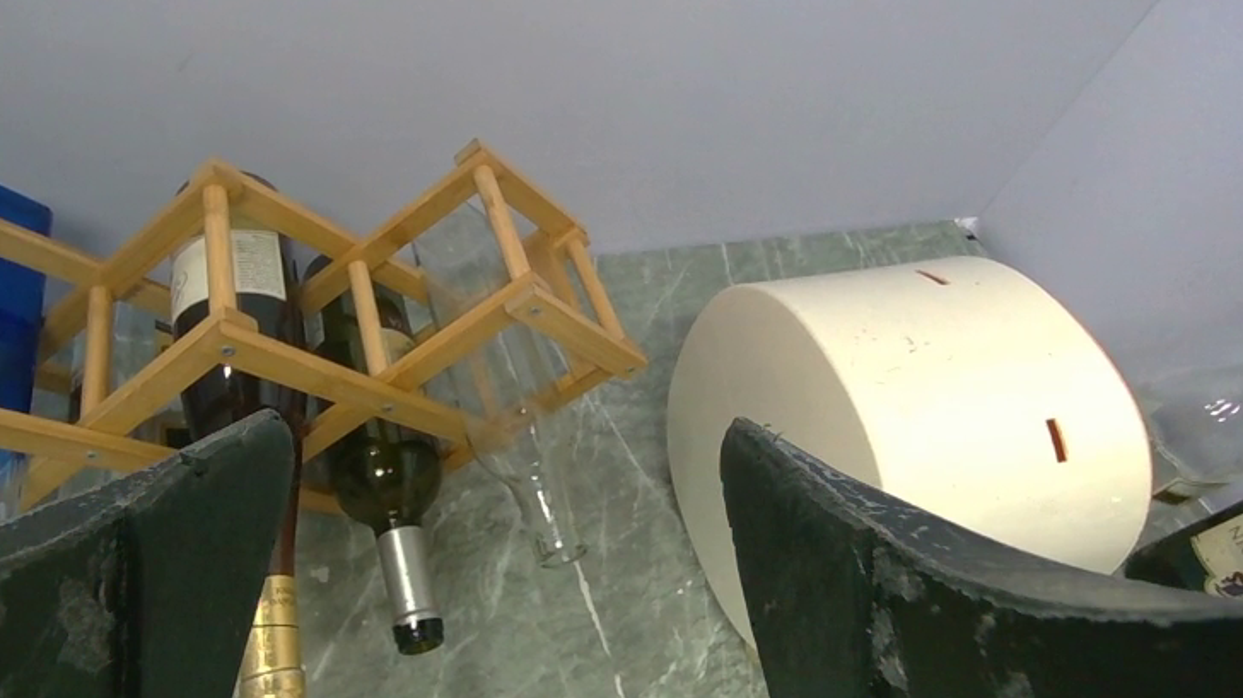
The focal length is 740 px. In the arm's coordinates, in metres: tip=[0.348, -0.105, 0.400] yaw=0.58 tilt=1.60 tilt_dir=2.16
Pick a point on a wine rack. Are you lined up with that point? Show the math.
Wine rack: at (538, 301)
Spot straight below the gripper: below the image
Offset right in the image ≈ 0.031 m
Offset up in the image ≈ 0.184 m
Image right, in the arm's axes = (cos(yaw), sin(yaw)) = (cos(0.58), sin(0.58)) = (0.836, 0.548)
Image up, in the arm's axes = (-sin(yaw), cos(yaw)) = (-0.548, 0.836)
Move = offset right × image right + offset up × image up = 0.031 × (0.836, 0.548) + 0.184 × (-0.548, 0.836) = (-0.075, 0.171) m
New position = tip + move = (0.348, -0.105) + (-0.075, 0.171) = (0.273, 0.066) m
Length of the move = √((-0.075)² + 0.171²) = 0.187 m
Lined up (within 0.02 m)? 0.187 ≥ 0.02, so no
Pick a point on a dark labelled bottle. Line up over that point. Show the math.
Dark labelled bottle: at (383, 459)
Spot straight below the gripper: below the image
Offset right in the image ≈ -0.045 m
Offset up in the image ≈ 0.161 m
Image right, in the arm's axes = (cos(yaw), sin(yaw)) = (cos(0.58), sin(0.58)) = (0.836, 0.548)
Image up, in the arm's axes = (-sin(yaw), cos(yaw)) = (-0.548, 0.836)
Move = offset right × image right + offset up × image up = -0.045 × (0.836, 0.548) + 0.161 × (-0.548, 0.836) = (-0.126, 0.110) m
New position = tip + move = (0.348, -0.105) + (-0.126, 0.110) = (0.222, 0.005) m
Length of the move = √((-0.126)² + 0.110²) = 0.167 m
Lined up before moving (within 0.02 m)? 0.167 ≥ 0.02, so no
